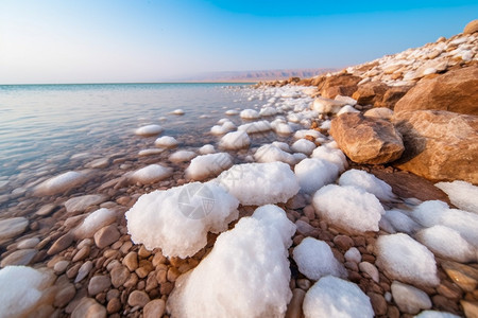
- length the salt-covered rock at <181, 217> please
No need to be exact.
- 317 mm.
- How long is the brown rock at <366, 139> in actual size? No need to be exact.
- 348 mm.
